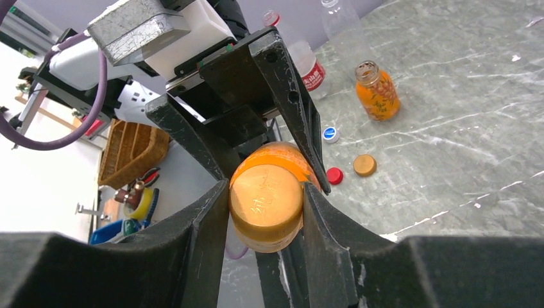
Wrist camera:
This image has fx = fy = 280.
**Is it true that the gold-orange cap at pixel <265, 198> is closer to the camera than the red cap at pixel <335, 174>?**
Yes

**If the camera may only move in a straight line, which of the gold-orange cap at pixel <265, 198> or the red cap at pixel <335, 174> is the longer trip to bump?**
The red cap

